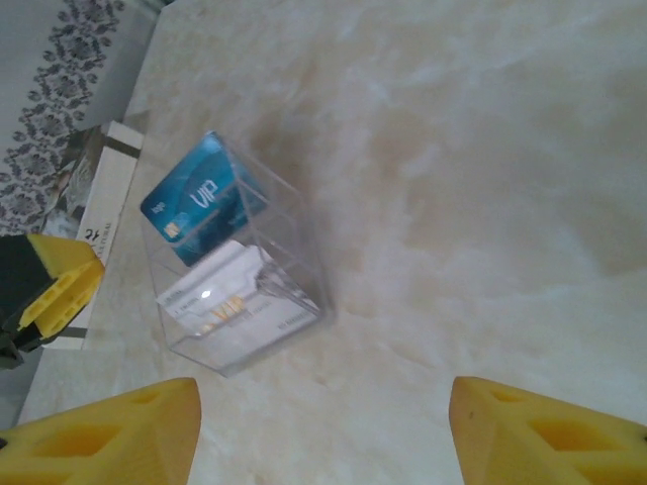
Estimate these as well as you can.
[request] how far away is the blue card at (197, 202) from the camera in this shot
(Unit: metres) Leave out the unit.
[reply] 0.260
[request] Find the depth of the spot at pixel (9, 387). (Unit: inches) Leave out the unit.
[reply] 22.7
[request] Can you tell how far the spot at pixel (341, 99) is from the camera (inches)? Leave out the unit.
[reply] 10.8
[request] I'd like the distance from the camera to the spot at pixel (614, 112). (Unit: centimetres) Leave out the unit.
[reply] 16.3
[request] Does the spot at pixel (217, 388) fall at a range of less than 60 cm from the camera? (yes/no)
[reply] Yes
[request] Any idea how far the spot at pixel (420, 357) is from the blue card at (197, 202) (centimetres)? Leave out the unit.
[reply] 16.7
